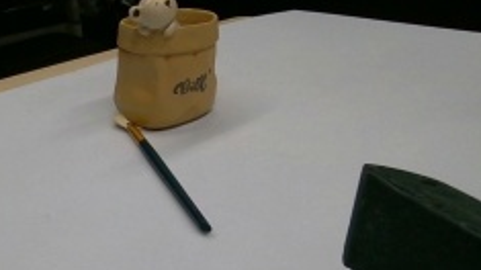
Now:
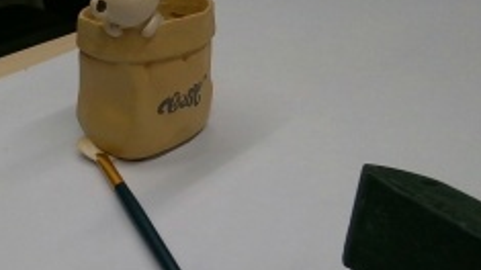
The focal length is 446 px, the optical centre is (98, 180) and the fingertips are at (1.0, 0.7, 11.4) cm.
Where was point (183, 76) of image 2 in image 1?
[193, 68]
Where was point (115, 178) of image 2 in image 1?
[139, 137]
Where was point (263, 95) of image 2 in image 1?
[259, 92]
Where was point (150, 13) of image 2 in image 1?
[170, 19]
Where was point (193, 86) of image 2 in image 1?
[200, 76]
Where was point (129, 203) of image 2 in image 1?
[149, 152]
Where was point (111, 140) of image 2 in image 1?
[138, 112]
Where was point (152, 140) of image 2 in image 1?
[169, 113]
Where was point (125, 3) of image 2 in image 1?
[153, 11]
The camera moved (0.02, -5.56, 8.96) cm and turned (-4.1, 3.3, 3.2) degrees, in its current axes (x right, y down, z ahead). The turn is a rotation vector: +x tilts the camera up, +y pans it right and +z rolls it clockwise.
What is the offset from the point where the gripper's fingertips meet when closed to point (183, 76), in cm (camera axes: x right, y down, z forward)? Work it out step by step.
Match in image 1: (193, 68)
Lens distortion: small
Corrected for the turn = (193, 68) rotated by (4.1, -3.3, -3.2) degrees = (161, 30)
Shift in y = 30 - 76 = -46 px
Pixels from centre = 30 - 180 = -150 px
Depth = (focal length × move down - pixels from centre × move ahead) / shift = (446 × (-5.56) - (-150) × 8.96) / (-46) = (-2479.76 - (-1344)) / (-46) = -1135.76 / (-46) = 24.7 cm
Right of the camera = (x - centre x) × depth / focal length = (183 - 98) × 24.7 / 446 = 4.7 cm
Down from the camera = (y - centre y) × depth / focal length = (76 - 180) × 24.7 / 446 = -5.8 cm
From the fingertips = (right, down, depth) - fingertips = (4.7, -5.8, 24.7) - (1.0, 0.7, 11.4) = (3.7, -6.5, 13.3) cm
Between the fingers? no
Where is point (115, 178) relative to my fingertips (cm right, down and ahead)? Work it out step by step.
Match in image 1: (139, 137)
Lens distortion: small
Corrected for the turn = (139, 137) rotated by (4.1, -3.3, -3.2) degrees = (110, 103)
Shift in y = 103 - 178 = -75 px
Pixels from centre = 103 - 180 = -77 px
Depth = (focal length × move down - pixels from centre × move ahead) / shift = (446 × (-5.56) - (-77) × 8.96) / (-75) = (-2479.76 - (-689.92)) / (-75) = -1789.84 / (-75) = 23.9 cm
Right of the camera = (x - centre x) × depth / focal length = (115 - 98) × 23.9 / 446 = 0.9 cm
Down from the camera = (y - centre y) × depth / focal length = (178 - 180) × 23.9 / 446 = -0.1 cm
From the fingertips = (right, down, depth) - fingertips = (0.9, -0.1, 23.9) - (1.0, 0.7, 11.4) = (-0.1, -0.8, 12.5) cm
Between the fingers? no
